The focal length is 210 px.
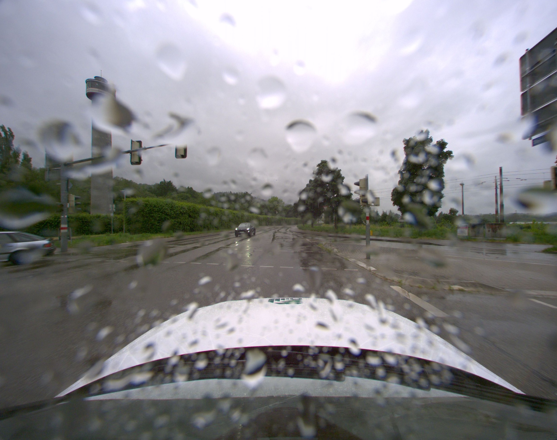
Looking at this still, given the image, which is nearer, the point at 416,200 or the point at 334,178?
the point at 416,200

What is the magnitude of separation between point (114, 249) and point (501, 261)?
2191 cm

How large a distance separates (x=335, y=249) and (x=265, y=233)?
671 inches

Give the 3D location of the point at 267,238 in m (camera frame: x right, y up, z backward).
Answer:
(-1.38, -1.80, -19.54)

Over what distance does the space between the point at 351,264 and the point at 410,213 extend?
640 inches

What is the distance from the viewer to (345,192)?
26.4 meters

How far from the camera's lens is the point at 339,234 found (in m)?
21.8

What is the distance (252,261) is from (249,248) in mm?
3790

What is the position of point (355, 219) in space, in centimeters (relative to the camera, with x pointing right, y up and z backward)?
(2235, -11, -6370)

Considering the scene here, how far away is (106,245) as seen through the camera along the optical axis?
14742mm

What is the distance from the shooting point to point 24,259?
28.0ft

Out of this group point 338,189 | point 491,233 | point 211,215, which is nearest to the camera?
point 491,233

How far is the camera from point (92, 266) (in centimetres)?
772

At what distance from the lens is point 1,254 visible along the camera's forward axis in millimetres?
8049

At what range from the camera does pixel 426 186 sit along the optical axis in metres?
18.0

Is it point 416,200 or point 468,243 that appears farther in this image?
point 416,200

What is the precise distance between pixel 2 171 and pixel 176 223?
9514cm

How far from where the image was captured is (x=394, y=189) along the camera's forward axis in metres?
20.6

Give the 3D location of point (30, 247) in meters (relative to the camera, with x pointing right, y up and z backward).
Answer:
(-10.34, -1.17, -8.57)

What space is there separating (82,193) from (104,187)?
107 ft

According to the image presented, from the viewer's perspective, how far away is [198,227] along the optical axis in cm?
2946

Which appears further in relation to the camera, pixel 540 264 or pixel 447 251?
pixel 447 251

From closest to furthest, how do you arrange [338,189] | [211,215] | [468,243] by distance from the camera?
[468,243]
[338,189]
[211,215]
